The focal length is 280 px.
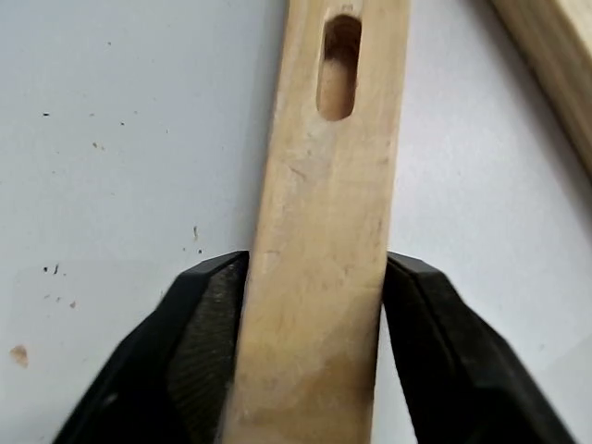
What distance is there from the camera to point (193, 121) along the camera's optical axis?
0.352 feet

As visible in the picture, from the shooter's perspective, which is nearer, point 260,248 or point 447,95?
point 260,248

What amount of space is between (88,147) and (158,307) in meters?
0.08

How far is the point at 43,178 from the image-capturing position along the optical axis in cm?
10.3

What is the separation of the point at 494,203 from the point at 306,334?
0.09 meters

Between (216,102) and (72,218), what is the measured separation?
68mm

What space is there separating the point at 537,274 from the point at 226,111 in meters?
0.13

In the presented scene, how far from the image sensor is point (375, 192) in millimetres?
82

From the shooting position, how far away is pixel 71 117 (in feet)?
0.35

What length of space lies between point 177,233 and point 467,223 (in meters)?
0.11

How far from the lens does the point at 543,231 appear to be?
10.8cm

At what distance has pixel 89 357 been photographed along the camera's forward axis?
3.77 inches

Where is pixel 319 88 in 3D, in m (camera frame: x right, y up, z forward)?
(0.005, 0.049, 0.091)

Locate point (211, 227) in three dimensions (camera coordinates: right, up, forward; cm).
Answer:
(-3.4, 0.5, 10.3)

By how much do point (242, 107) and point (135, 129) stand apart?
41mm

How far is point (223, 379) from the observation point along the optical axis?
0.244ft

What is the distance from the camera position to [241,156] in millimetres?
106

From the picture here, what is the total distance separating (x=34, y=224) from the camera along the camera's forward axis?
10.0 centimetres

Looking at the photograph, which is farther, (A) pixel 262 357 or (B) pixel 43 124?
(B) pixel 43 124

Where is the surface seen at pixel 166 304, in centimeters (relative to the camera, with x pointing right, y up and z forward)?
(-3.1, -1.5, 6.3)
